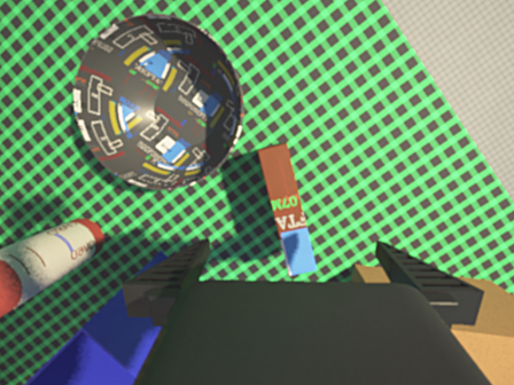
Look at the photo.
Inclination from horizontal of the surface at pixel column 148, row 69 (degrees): 45
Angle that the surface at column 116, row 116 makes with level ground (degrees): 57
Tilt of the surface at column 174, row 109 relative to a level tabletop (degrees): 0
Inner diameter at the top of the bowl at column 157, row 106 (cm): 14.3
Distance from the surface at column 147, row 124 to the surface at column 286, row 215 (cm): 18.2
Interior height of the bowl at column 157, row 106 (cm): 6.4
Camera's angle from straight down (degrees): 14
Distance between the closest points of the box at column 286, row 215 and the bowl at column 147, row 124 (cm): 2.0
